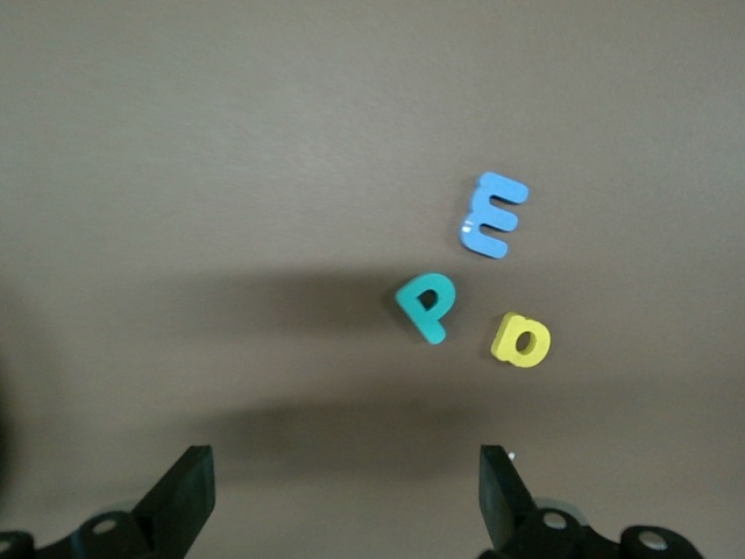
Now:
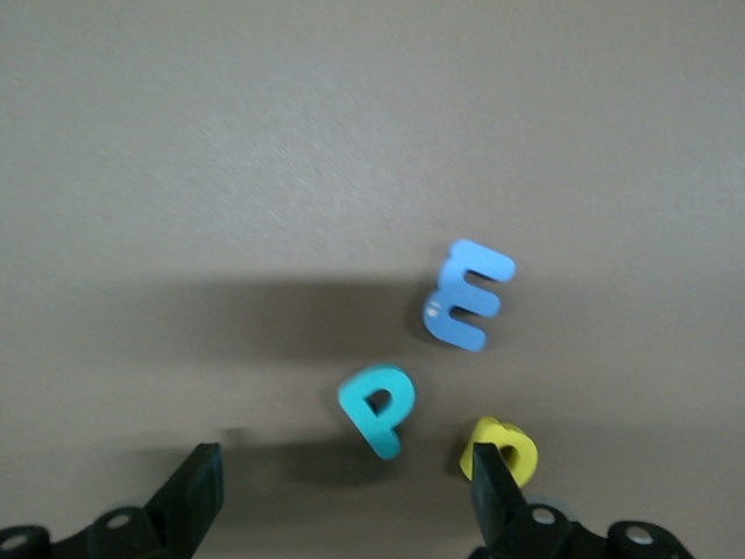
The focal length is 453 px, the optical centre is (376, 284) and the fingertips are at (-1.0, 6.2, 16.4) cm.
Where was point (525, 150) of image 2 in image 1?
[533, 100]
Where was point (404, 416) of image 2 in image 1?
[447, 310]
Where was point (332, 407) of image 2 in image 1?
[391, 306]
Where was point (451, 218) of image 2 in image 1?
[477, 156]
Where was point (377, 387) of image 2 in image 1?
[426, 288]
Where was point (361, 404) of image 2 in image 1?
[414, 302]
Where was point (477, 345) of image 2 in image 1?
[502, 254]
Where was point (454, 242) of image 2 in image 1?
[481, 175]
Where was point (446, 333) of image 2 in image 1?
[477, 245]
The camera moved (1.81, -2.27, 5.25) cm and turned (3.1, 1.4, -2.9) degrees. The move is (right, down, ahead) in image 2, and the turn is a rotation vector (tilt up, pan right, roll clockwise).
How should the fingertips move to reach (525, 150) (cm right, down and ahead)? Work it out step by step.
In image 1: (533, 100)
Lens distortion: small, but the parallax is too slight for a reliable depth
Depth ≈ 16.6 cm
Right of the camera = (x − centre x) × depth / focal length = (525 − 376) × 16.6 / 453 = 5.5 cm
Down from the camera = (y − centre y) × depth / focal length = (150 − 284) × 16.6 / 453 = -4.9 cm
Offset = (right, down, depth) − fingertips = (5.5, -4.9, 16.6) − (-1.0, 6.2, 16.4) = (6.5, -11.1, 0.2) cm
Would closing now pinch that exact spot? no
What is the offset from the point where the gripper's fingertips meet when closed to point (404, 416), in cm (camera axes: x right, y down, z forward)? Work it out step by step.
In image 1: (447, 310)
Lens distortion: small
With the camera's turn undone = (447, 310) rotated by (-3.1, -1.4, 2.9) degrees = (434, 338)
Disparity in y = 338 − 416 = -78 px
Pixels from centre = 338 − 284 = 54 px
Depth = (focal length × move down − pixels from centre × move ahead) / disparity = (453 × (-2.27) − 54 × 5.25) / (-78) = (-1028.31 − 283.5) / (-78) = -1311.81 / (-78) = 16.8 cm
Right of the camera = (x − centre x) × depth / focal length = (404 − 376) × 16.8 / 453 = 1.0 cm
Down from the camera = (y − centre y) × depth / focal length = (416 − 284) × 16.8 / 453 = 4.9 cm
Offset = (right, down, depth) − fingertips = (1.0, 4.9, 16.8) − (-1.0, 6.2, 16.4) = (2.0, -1.3, 0.4) cm
Would closing now pinch that exact spot? maybe
